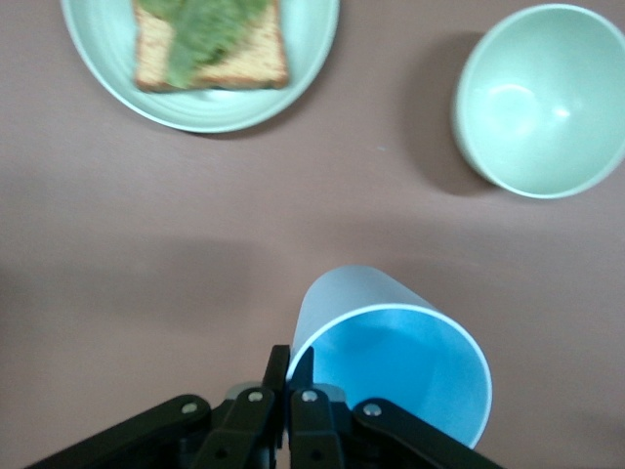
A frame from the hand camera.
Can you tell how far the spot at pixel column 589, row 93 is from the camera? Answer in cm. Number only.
29.5
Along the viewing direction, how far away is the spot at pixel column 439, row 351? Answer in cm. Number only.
19.4
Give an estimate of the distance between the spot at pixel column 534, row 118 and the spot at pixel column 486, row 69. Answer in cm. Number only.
6.2
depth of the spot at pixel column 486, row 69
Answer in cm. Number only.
29.5
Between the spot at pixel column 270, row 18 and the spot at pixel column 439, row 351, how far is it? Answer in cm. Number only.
25.9
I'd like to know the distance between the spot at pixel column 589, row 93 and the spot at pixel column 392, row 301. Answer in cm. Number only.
27.8
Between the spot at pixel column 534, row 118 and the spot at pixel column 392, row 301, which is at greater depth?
spot at pixel column 534, row 118
